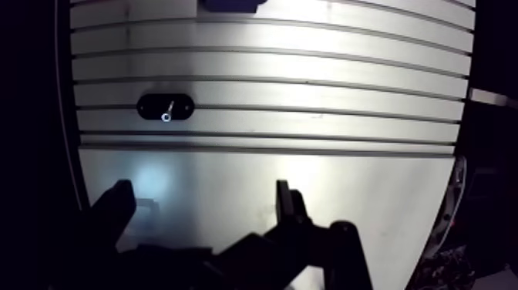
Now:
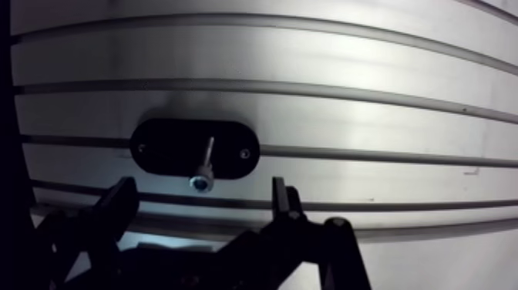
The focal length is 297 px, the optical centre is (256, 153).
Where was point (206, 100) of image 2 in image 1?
[171, 85]
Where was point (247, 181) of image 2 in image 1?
[189, 121]
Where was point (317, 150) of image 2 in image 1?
[223, 105]
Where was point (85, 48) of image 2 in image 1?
[114, 62]
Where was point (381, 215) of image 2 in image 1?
[263, 141]
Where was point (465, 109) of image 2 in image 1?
[307, 81]
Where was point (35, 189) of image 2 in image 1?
[81, 135]
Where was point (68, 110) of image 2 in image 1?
[104, 92]
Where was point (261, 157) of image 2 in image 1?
[195, 109]
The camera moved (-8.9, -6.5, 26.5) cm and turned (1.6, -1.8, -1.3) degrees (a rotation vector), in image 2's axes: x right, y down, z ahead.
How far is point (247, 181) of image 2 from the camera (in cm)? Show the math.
Match in image 1: (189, 121)
Lens distortion: small
Without the rotation = (189, 121) rotated by (-1.6, 1.8, 1.3) degrees = (200, 128)
Parallax in y = 128 - 181 = -53 px
Pixels from centre = 128 - 153 = -25 px
Depth = (focal length · move down - pixels from centre · move ahead) / parallax = (297 · (-6.5) - (-25) · 26.5) / (-53) = (-1930.5 - (-662.5)) / (-53) = -1268 / (-53) = 23.9 cm
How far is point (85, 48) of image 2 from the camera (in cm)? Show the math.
Match in image 1: (114, 62)
Lens distortion: too large to triangulate
Depth by eye ≈ 20.3 cm
